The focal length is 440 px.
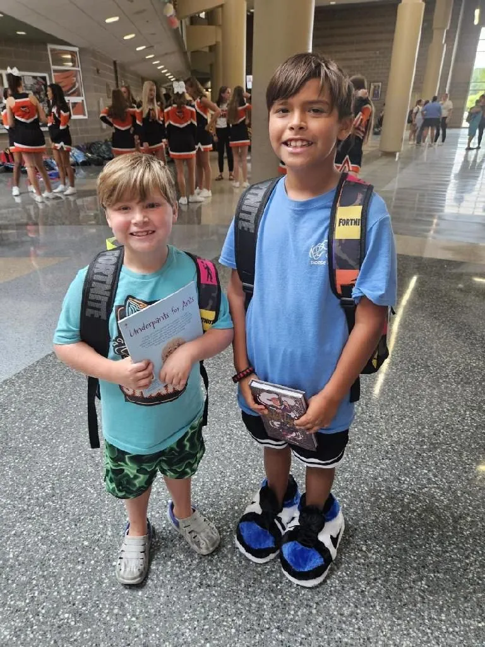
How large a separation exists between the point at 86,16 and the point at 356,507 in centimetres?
1211

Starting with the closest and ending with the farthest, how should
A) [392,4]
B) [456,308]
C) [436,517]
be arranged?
1. [436,517]
2. [456,308]
3. [392,4]

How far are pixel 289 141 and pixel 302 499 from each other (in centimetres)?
121

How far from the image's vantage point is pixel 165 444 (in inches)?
51.7

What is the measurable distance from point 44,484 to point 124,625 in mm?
738

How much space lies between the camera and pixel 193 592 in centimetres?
142

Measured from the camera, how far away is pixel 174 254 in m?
1.22

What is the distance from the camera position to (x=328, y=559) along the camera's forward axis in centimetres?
147

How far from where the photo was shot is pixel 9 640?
1.28 meters

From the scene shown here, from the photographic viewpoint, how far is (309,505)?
5.05 ft

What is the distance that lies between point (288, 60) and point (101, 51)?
17.0m

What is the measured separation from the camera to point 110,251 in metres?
1.19

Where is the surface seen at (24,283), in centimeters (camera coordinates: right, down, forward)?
(-196, -36, 393)

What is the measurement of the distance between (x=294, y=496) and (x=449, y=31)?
35.3 meters

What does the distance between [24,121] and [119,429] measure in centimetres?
710

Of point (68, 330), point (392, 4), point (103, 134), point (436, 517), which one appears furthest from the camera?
point (392, 4)

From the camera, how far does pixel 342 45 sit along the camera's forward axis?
1110 inches

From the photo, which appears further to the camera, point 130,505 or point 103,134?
point 103,134

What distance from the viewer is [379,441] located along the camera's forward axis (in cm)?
211

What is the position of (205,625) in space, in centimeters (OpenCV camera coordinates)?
(-11, 91, 132)

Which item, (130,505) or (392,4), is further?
(392,4)

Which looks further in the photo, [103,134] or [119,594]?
[103,134]

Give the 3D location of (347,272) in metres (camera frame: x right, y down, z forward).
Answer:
(0.27, -0.13, 1.11)
